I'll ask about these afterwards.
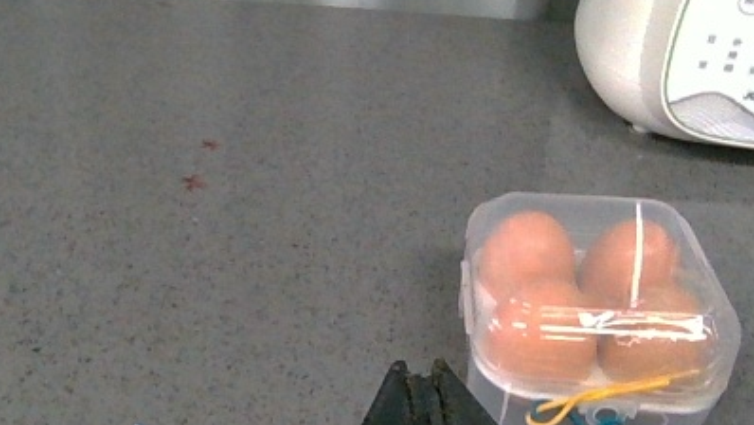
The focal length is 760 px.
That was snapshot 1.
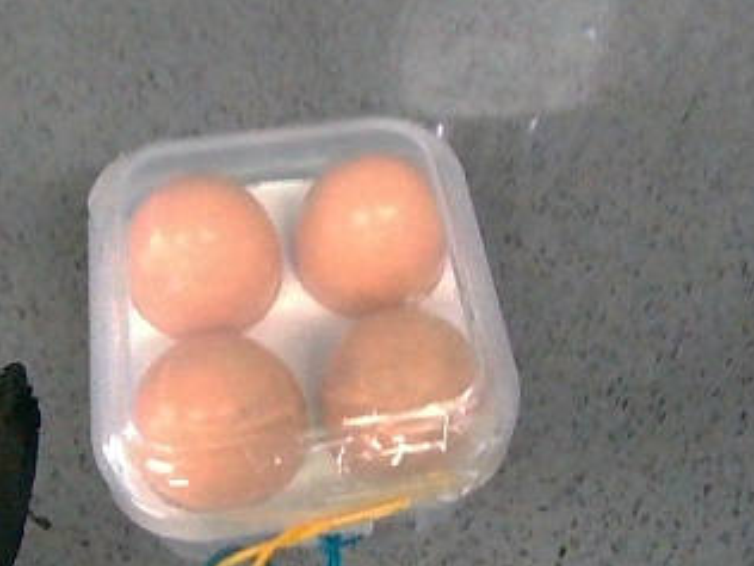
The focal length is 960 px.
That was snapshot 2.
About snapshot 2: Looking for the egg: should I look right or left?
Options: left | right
left
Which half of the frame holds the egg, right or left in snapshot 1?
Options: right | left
right
